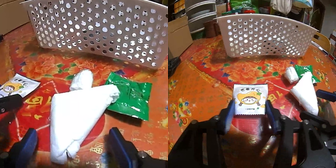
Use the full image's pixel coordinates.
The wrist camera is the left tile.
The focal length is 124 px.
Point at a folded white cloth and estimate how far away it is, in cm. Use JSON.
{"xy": [74, 111], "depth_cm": 11.8}
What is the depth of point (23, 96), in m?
0.171
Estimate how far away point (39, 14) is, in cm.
18.8
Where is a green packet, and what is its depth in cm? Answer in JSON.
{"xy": [131, 97], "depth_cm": 14.2}
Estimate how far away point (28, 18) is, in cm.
50.3
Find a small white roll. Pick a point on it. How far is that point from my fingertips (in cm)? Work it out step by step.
Where the fingertips would meet: pixel (73, 131), depth ~ 12.9 cm
Small white roll: pixel (83, 79), depth ~ 15.5 cm
Ahead = object depth - fingertip depth = 15.5 - 12.9 = 2.6 cm
Right of the fingertips ~ 1.2 cm
Down from the fingertips ~ -5.9 cm
Straight-line distance = sqrt(ahead**2 + right**2 + down**2) = sqrt(2.6**2 + 1.2**2 + (-5.9)**2) = 6.6 cm
